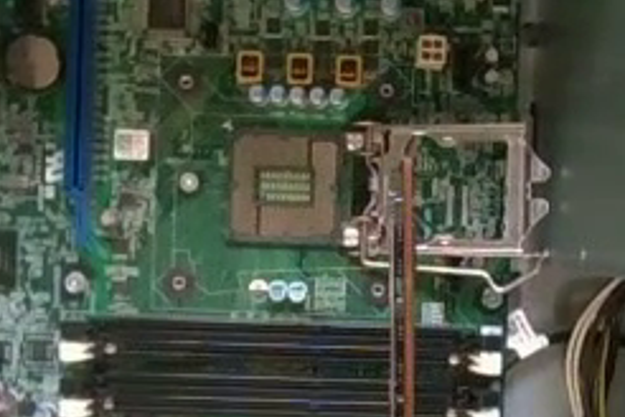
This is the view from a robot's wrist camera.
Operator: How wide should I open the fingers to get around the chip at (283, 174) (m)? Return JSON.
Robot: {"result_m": 0.040}
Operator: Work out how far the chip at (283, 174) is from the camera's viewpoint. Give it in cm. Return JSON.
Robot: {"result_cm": 37.6}
